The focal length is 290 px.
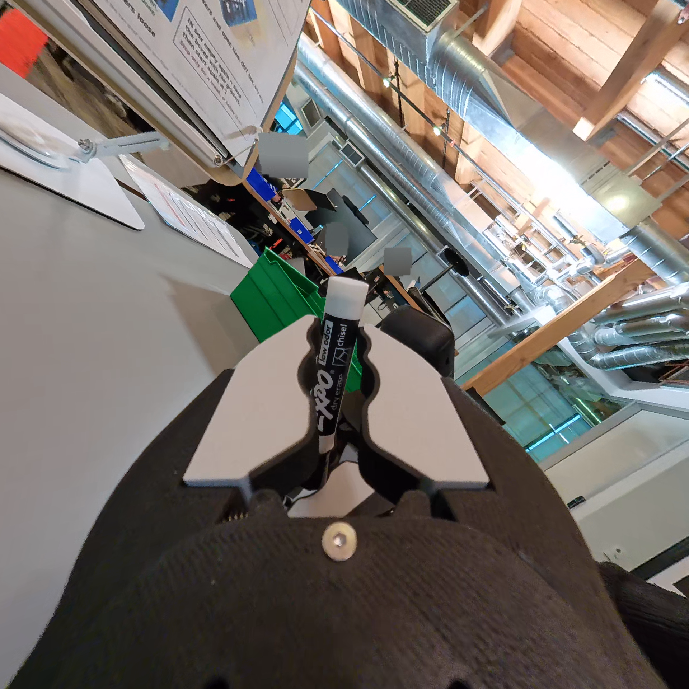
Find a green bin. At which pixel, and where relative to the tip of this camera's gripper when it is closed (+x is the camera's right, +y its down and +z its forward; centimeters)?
(276, 298), offset (-10.3, -6.2, 29.8)

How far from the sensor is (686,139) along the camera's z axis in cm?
221.4

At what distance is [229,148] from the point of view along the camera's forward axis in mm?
366

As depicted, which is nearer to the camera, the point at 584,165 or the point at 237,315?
the point at 237,315

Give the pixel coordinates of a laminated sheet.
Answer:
(193, 216)

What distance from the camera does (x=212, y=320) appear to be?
38.0 cm

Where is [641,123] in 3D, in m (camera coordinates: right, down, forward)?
(2.432, -1.809, 2.364)

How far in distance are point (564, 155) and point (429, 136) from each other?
347.9cm

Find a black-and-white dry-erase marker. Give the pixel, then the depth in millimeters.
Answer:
[335,373], 144 millimeters

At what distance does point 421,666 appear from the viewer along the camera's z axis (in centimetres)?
3.8

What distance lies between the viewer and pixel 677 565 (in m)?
0.610

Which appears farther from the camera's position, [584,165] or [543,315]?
[543,315]

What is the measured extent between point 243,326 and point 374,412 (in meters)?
0.406

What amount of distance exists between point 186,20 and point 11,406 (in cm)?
35.6

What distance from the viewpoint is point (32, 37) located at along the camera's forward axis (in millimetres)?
1815

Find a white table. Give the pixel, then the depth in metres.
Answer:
[93, 335], 0.217 metres

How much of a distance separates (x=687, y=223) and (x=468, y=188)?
310.3 centimetres

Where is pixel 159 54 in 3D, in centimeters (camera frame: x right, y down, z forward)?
(-16.7, -26.2, 26.1)

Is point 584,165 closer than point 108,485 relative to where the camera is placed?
No

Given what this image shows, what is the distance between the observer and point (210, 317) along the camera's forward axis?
0.384 metres

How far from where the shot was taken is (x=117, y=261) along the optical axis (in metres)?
0.301
